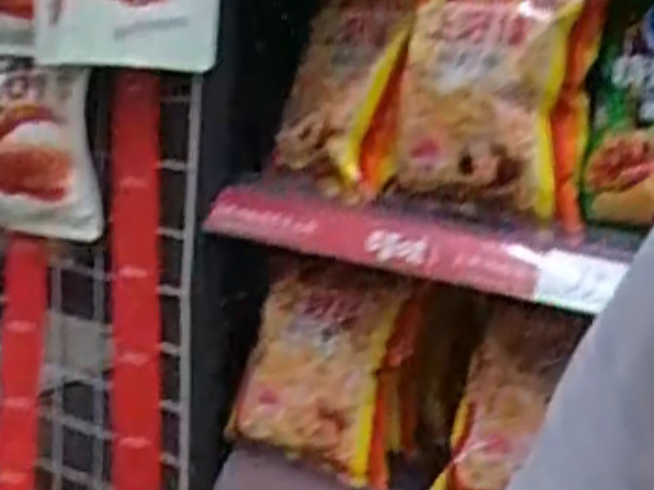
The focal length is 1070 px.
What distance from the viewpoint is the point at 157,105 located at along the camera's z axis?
0.85 metres

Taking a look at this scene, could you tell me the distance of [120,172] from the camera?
89.1 cm

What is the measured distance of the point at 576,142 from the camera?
2.416 ft

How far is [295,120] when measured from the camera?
2.824ft

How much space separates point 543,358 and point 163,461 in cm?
35.8

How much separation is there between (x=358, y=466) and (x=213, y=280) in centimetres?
19.9

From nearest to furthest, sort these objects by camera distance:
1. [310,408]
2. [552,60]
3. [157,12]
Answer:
[552,60] → [157,12] → [310,408]

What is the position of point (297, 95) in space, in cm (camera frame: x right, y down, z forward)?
(-2.4, -12.0, 85.9)

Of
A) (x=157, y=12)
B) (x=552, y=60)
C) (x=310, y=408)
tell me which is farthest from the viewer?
(x=310, y=408)

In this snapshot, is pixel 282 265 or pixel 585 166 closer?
pixel 585 166

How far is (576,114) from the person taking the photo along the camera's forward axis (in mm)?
728

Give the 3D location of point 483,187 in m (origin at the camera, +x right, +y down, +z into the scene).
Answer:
(0.107, -0.040, 0.743)

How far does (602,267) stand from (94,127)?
1.285 ft

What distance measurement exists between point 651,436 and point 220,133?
625 mm

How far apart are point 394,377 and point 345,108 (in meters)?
0.23

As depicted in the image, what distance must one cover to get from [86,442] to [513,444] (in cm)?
41.3

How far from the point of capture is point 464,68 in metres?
0.71

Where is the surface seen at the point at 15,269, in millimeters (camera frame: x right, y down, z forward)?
(-305, 24, 1026)

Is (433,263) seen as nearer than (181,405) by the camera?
Yes

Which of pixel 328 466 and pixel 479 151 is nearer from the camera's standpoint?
pixel 479 151

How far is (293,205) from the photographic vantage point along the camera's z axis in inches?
33.23

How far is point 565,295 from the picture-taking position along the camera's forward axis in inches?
28.20

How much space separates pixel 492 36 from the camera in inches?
28.07
